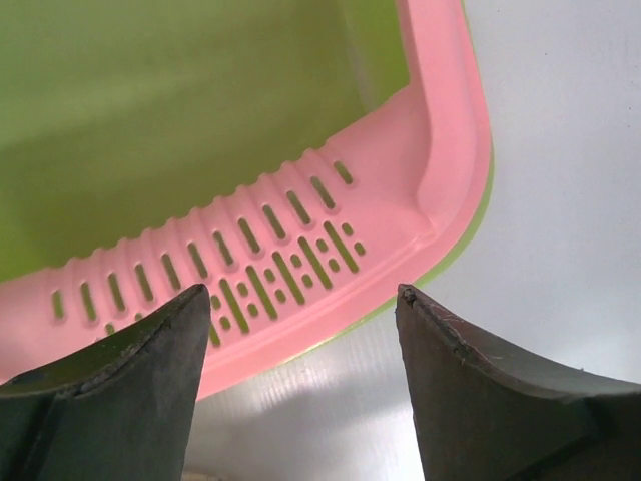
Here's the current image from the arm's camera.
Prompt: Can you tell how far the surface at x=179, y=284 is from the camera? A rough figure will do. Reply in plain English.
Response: Approximately 19 cm.

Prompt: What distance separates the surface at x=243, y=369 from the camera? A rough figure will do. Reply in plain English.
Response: 19 cm, roughly.

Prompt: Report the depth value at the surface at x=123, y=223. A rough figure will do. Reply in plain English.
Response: Roughly 26 cm from the viewpoint.

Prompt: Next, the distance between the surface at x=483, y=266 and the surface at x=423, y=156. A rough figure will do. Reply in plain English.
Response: Around 16 cm.

